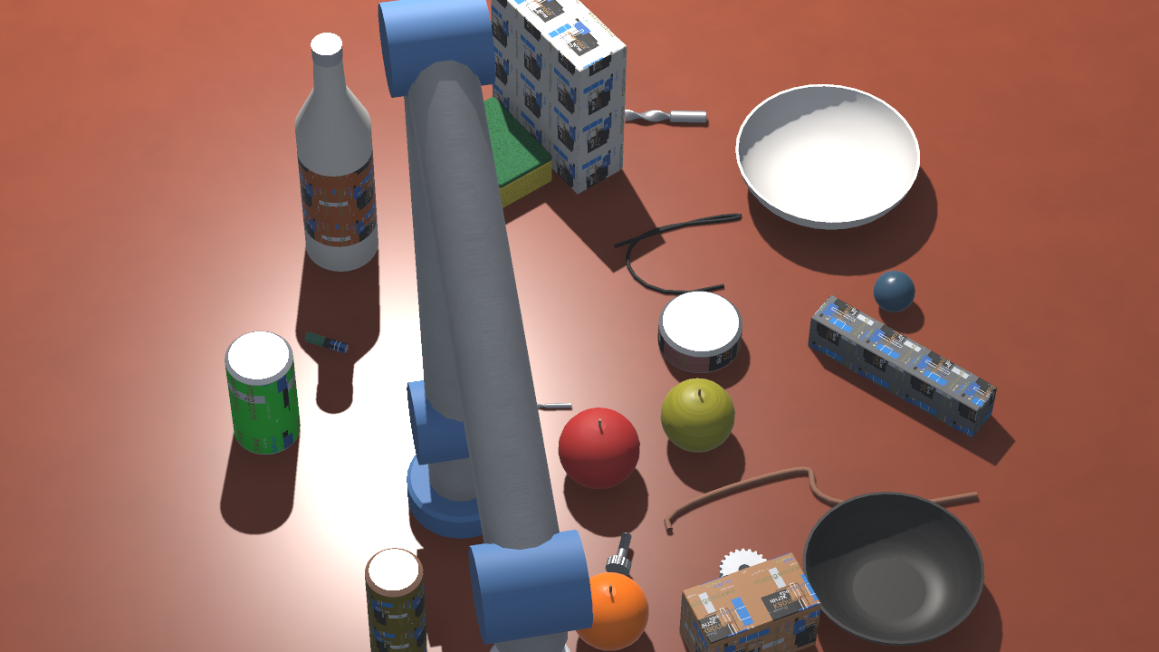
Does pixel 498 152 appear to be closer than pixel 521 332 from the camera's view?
No

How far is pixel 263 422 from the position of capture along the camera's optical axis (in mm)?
2906

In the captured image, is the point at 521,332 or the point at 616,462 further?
the point at 616,462

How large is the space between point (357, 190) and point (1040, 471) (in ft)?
2.421

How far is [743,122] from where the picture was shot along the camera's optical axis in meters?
3.165

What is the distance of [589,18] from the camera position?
3.064m

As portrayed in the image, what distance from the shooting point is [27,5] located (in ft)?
10.923

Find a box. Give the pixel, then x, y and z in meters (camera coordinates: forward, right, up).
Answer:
[902,366], at (2.972, 0.321, -0.040)

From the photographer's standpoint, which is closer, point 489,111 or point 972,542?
point 972,542

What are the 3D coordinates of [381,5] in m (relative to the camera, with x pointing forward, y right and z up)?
(2.485, -0.165, 0.266)

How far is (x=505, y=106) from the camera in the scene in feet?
10.536

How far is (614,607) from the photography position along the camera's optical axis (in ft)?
9.087

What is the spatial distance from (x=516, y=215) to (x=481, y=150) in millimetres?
689

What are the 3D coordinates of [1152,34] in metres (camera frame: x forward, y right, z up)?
(3.323, 0.637, 0.324)

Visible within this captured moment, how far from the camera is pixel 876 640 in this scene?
277.7 centimetres

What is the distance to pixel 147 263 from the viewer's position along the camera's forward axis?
3.102 meters

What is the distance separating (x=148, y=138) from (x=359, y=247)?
0.297m

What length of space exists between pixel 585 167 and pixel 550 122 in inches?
2.32
